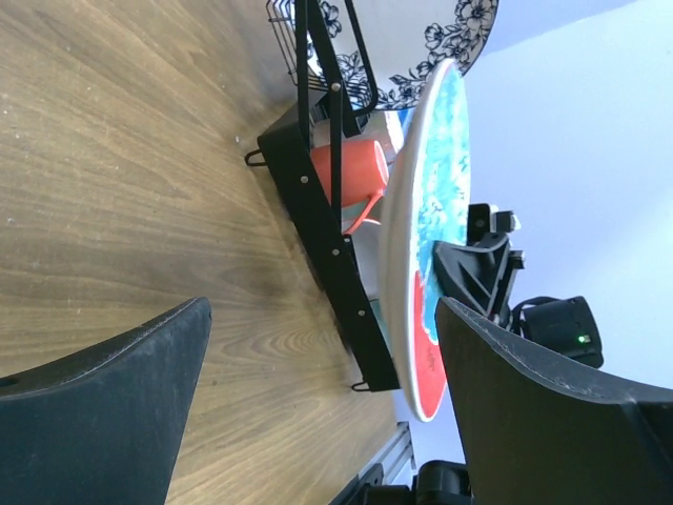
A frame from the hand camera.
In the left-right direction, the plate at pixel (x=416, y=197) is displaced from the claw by 3.8 centimeters right.
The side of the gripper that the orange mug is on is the right.
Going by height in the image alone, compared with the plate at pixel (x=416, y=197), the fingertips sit lower.
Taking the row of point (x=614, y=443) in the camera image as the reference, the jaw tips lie above it.
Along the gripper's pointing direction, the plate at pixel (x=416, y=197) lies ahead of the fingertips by 4.3 centimeters.
